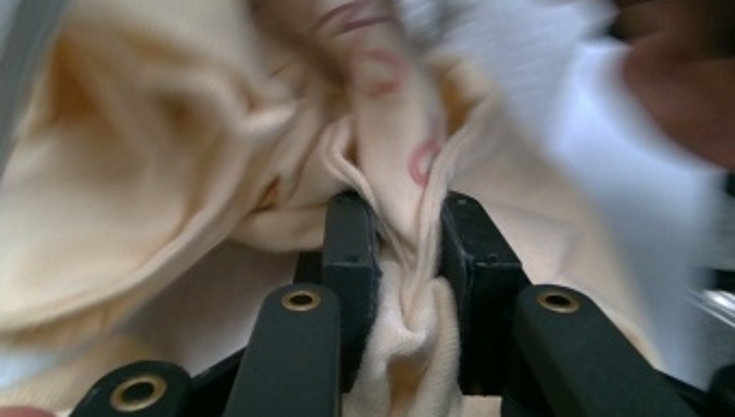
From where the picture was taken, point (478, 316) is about 8.0 centimetres away.
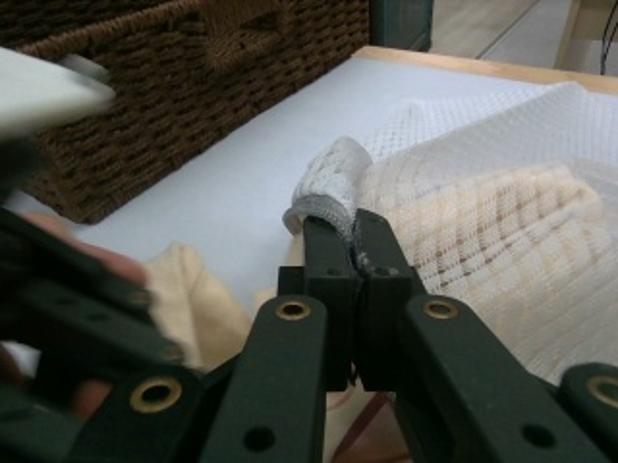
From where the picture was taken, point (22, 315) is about 11.6 centimetres away.
